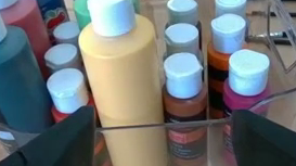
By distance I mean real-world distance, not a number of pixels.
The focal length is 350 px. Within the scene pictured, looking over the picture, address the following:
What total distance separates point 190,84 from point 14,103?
0.120 m

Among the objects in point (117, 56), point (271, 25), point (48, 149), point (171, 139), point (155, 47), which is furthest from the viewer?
point (271, 25)

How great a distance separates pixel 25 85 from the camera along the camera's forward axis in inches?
9.12

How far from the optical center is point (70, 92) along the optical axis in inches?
9.57

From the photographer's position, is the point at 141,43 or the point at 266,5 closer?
the point at 141,43

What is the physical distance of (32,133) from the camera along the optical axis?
0.232m

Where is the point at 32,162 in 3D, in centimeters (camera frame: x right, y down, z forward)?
(-2.3, 1.6, 7.1)

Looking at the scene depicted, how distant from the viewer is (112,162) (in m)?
0.286

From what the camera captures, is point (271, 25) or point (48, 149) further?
point (271, 25)

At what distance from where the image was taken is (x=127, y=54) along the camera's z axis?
8.10 inches

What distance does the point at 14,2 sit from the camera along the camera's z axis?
25.8 cm

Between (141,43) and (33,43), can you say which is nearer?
(141,43)

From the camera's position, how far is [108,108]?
0.768 ft

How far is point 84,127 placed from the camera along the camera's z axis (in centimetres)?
9.2

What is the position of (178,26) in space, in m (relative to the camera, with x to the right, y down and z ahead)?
(0.024, -0.046, 0.284)

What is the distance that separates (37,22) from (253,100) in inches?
6.73

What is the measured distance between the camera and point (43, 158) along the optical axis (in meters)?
0.072

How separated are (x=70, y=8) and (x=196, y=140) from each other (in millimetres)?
362

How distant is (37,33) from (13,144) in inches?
3.39

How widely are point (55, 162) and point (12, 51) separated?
167 mm

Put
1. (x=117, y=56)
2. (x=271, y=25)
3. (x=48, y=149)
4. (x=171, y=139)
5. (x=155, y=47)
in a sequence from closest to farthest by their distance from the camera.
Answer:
(x=48, y=149) < (x=117, y=56) < (x=155, y=47) < (x=171, y=139) < (x=271, y=25)

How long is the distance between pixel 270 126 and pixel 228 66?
183 mm

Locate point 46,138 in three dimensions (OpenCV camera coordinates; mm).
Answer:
(-24, 13, 83)
